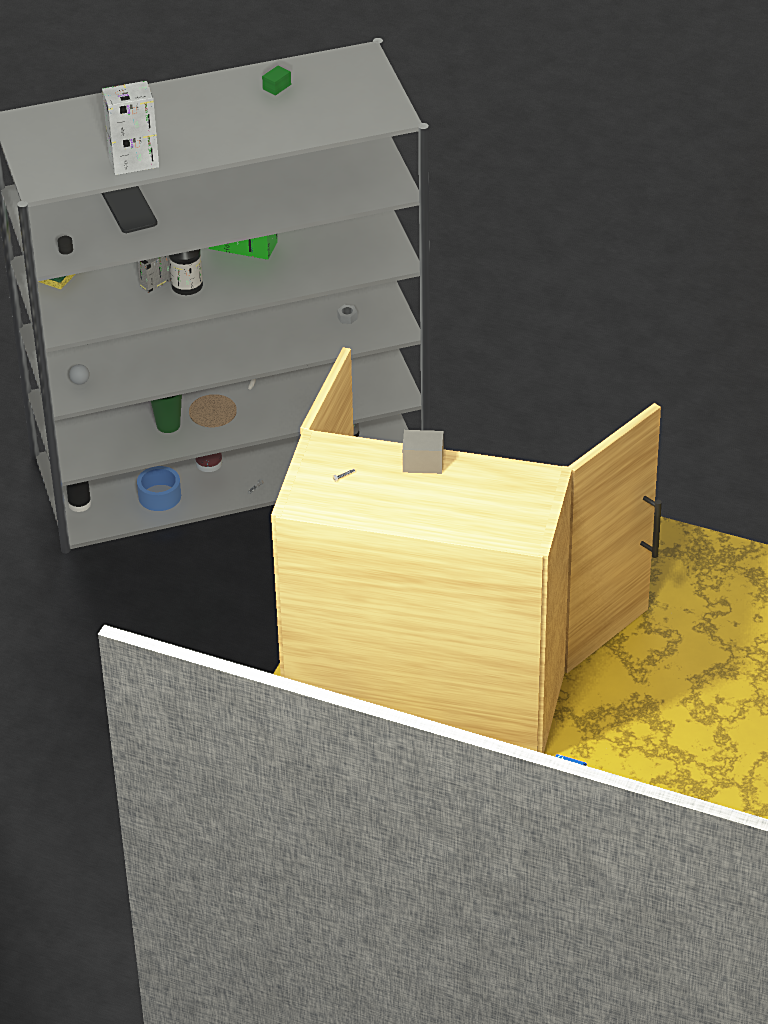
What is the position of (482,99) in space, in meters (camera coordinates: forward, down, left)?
(7.677, -1.061, -0.253)

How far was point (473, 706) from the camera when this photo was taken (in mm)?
4833

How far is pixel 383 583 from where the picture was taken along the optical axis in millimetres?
4686

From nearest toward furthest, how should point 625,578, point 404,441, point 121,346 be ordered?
point 404,441
point 625,578
point 121,346

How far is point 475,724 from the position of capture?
4861 millimetres

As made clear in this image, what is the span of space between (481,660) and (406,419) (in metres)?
2.080

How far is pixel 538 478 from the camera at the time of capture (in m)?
4.696

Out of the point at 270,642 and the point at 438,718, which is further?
the point at 270,642

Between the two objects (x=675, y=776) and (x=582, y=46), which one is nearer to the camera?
(x=675, y=776)

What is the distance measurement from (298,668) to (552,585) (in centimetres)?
46.6

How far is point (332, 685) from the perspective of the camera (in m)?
4.876

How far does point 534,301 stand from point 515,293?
0.176 feet

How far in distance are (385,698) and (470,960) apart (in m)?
0.574

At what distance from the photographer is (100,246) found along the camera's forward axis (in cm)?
604.1

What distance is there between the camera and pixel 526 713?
4815mm

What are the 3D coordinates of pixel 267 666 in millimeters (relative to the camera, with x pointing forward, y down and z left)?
(6228, 322, 243)

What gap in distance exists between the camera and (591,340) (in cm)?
697.4

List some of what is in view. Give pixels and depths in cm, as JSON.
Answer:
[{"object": "block", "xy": [422, 451], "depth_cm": 467.7}]
